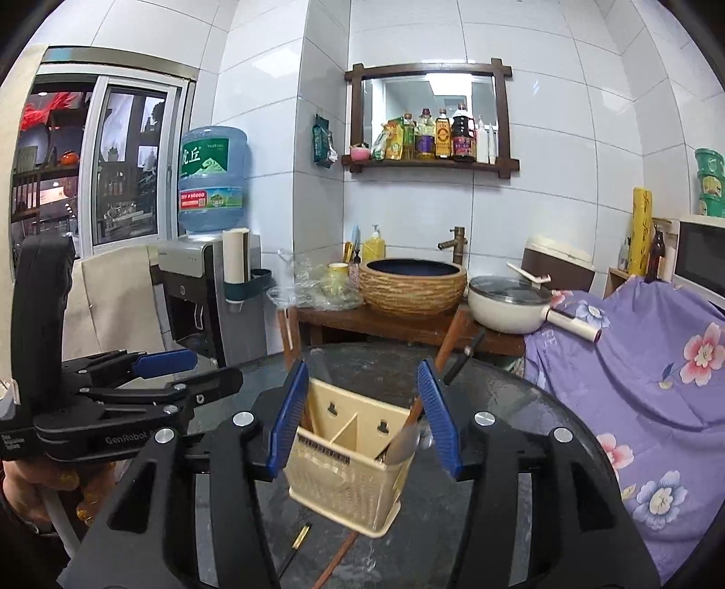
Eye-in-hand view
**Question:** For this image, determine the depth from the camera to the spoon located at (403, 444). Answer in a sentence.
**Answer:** By my estimate, the spoon located at (403, 444) is 17.4 centimeters from the camera.

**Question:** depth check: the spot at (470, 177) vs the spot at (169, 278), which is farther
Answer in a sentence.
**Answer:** Between the spot at (470, 177) and the spot at (169, 278), the more distant from the lens is the spot at (470, 177).

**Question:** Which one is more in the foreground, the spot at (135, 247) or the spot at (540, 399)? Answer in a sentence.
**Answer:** Of the spot at (135, 247) and the spot at (540, 399), nearest the camera position is the spot at (540, 399).

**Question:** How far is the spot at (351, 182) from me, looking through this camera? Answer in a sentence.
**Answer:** From the lens, the spot at (351, 182) is about 124.0 centimeters away.

